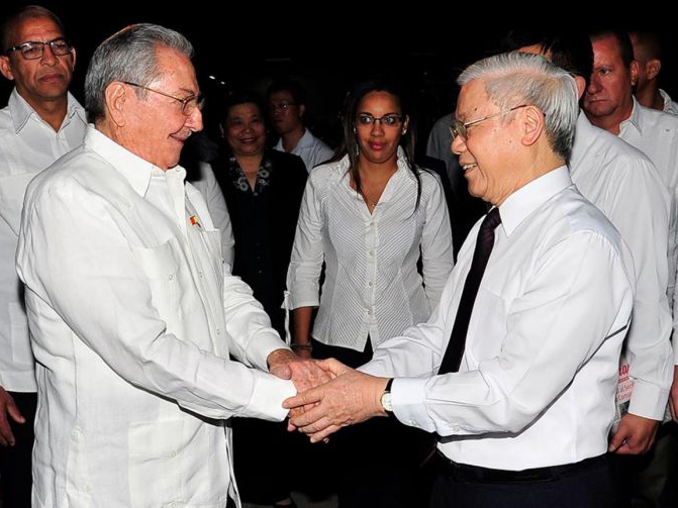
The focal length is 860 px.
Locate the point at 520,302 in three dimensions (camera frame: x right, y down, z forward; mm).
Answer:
(458, 122, 2156)

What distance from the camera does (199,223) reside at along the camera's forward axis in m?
2.68

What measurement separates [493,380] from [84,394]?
108 cm

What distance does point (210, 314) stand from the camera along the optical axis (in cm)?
253

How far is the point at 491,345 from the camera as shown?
2.28 metres

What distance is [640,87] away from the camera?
467cm

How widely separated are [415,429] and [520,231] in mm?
2163

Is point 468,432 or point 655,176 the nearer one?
point 468,432

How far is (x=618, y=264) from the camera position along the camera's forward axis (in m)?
2.12

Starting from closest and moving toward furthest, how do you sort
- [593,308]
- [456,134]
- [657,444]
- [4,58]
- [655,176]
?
[593,308] → [456,134] → [655,176] → [4,58] → [657,444]

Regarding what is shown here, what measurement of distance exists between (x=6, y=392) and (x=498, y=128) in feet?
7.00

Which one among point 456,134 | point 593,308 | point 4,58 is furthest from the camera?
point 4,58

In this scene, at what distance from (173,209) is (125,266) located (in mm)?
310

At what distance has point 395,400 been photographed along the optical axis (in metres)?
2.34

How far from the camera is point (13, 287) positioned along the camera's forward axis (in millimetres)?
3262

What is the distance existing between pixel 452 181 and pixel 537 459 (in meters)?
4.23

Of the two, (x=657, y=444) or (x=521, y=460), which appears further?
(x=657, y=444)

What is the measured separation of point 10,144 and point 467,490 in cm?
217

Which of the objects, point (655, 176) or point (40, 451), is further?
point (655, 176)

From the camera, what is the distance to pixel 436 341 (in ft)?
9.01

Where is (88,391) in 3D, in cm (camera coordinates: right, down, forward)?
(-67, 37, 229)

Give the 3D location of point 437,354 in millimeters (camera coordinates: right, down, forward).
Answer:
(315, 325, 2755)

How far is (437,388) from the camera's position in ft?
7.35
